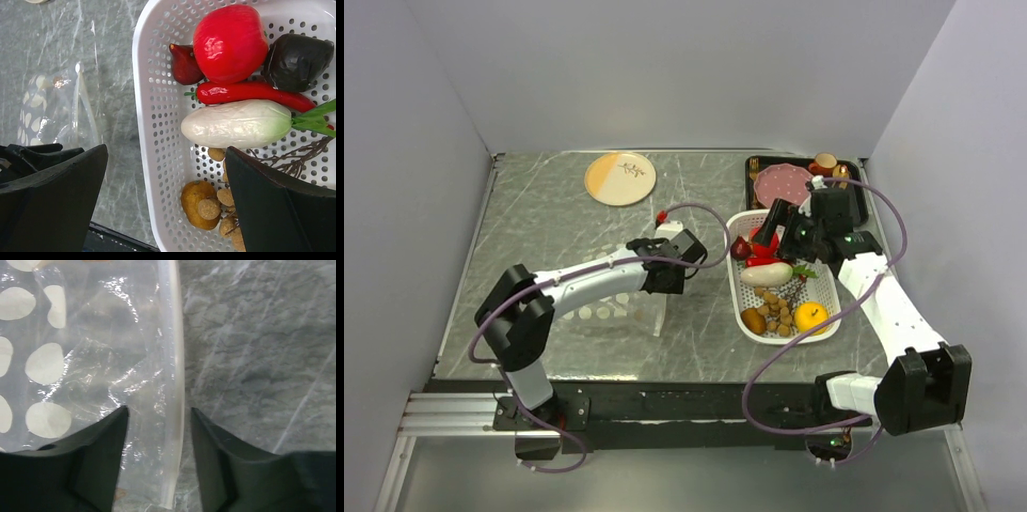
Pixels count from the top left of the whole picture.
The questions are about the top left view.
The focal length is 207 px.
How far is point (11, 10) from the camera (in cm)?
49.5
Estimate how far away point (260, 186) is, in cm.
8.8
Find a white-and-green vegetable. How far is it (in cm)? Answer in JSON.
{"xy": [236, 125], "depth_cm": 22.9}
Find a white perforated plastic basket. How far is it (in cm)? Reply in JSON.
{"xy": [138, 79], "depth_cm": 24.7}
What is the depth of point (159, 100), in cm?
27.6
